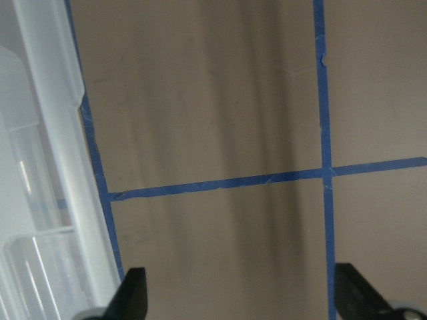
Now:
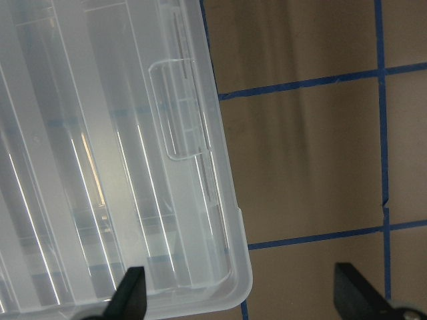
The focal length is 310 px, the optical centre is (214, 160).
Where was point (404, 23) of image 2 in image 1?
[359, 109]
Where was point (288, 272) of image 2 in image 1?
out of view
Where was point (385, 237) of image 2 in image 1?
out of view
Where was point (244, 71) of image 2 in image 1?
[142, 166]
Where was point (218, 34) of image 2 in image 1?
[104, 117]
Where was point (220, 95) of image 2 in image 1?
[111, 194]
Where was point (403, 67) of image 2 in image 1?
[356, 166]
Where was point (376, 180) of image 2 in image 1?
[321, 302]
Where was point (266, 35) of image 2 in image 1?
[171, 119]
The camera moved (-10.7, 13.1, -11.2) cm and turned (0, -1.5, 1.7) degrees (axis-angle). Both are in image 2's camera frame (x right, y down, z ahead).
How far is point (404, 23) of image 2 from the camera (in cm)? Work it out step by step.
Match in image 1: (359, 109)
Lens distortion: small
With the camera's turn undone = (359, 109) rotated by (0, 1.5, -1.7) degrees = (367, 104)
Shift in y = 104 - 23 = 81 px
Pixels from centre = 104 - 160 = -56 px
Depth = (focal length * move down - pixels from centre * move ahead) / shift = (310 * 13.1 - (-56) * (-11.2)) / 81 = (4061 - 627.2) / 81 = 3433.8 / 81 = 42.4 cm
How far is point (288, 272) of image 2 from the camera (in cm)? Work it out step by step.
Match in image 1: out of view, so can't triangulate
Estimated depth: about 50.2 cm
